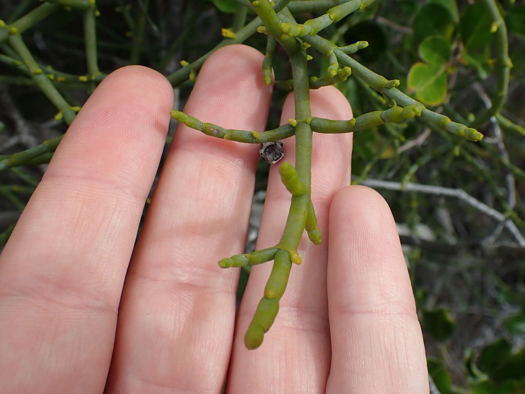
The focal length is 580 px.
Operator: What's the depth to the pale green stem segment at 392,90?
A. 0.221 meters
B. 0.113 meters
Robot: B
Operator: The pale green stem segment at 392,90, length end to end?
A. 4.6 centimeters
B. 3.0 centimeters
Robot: A
